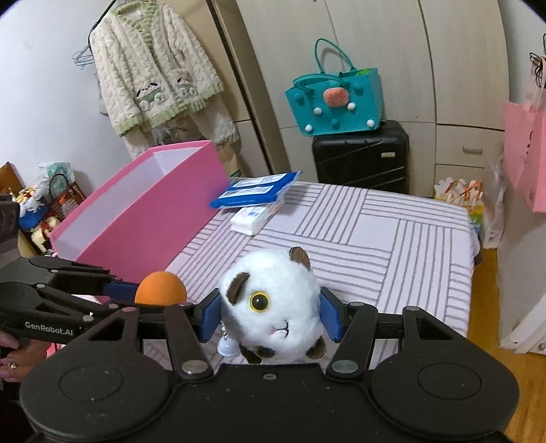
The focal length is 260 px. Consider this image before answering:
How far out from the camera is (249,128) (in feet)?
4.15

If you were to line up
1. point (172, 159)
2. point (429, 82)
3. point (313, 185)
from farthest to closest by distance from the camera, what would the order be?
1. point (429, 82)
2. point (172, 159)
3. point (313, 185)

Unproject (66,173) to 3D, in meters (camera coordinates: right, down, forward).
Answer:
(-1.097, -0.343, 1.023)

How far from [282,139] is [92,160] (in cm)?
113.6

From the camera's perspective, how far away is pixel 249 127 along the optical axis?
126.0cm

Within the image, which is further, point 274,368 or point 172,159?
point 172,159

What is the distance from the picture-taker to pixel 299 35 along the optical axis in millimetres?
733

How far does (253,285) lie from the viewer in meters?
0.13

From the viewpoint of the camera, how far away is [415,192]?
101.4cm

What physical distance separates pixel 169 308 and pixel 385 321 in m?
0.09

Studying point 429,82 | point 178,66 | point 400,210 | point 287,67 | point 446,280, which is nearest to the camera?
point 446,280

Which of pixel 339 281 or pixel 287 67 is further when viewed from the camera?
pixel 287 67

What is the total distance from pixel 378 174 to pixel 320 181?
22.0 cm

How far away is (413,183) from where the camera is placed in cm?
98.9

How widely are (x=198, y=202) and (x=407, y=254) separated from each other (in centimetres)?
29.1

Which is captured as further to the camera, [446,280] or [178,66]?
[178,66]

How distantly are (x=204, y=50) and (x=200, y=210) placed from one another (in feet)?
3.51

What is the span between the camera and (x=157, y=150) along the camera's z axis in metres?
0.46

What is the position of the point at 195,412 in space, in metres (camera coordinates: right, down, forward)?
(-0.016, 0.038, 0.044)

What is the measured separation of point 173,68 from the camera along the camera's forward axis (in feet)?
2.91

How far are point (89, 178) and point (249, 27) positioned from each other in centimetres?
121.3

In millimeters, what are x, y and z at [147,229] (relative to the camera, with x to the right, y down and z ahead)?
(-157, -8, 302)

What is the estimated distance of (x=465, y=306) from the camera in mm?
180
